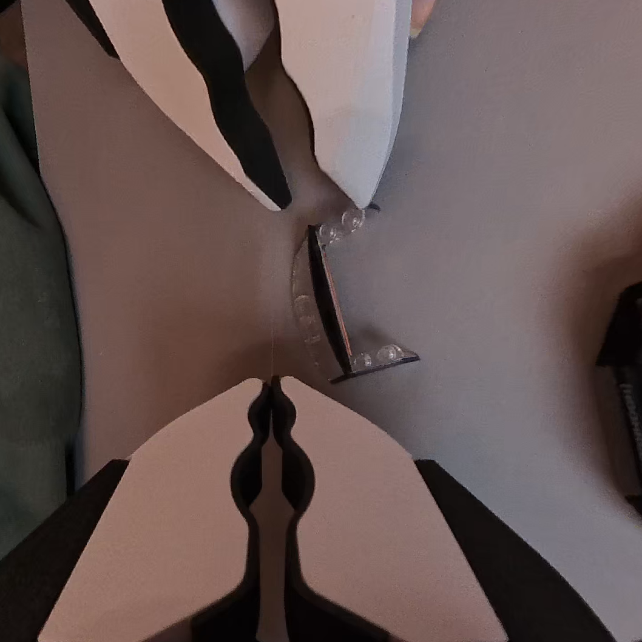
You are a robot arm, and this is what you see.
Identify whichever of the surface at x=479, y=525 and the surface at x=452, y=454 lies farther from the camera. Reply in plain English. The surface at x=452, y=454, by depth.
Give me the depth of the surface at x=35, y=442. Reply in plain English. 23.4 centimetres from the camera.
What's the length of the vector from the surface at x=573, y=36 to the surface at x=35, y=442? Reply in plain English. It comes to 26.1 centimetres.
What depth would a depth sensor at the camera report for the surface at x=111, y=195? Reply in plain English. That's 23.4 centimetres.
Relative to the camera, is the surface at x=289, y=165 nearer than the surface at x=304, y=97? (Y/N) N.
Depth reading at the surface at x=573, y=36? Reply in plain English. 13.3 centimetres, roughly.
